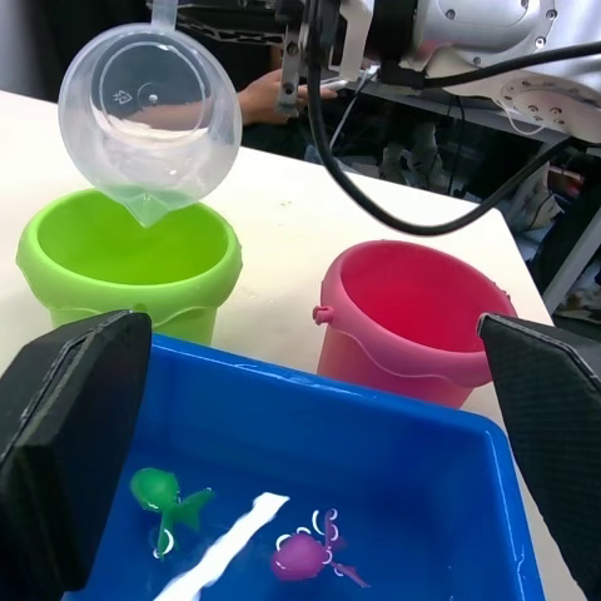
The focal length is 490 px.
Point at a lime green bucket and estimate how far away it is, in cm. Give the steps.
Location: (75, 276)
Edges: (17, 251), (237, 277)
Apparent size = √((237 - 17)² + (277 - 251)²) = 222 px
True size ≈ 11.7 cm
Distance = focal length × true size / apparent size = 490 × 11.7 / 222 = 25.8 cm
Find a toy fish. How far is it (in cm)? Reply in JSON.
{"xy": [301, 557], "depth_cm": 20.9}
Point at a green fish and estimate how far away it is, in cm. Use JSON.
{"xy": [154, 487], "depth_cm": 22.2}
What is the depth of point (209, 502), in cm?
24.2
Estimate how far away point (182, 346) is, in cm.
23.2
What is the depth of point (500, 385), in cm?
9.1
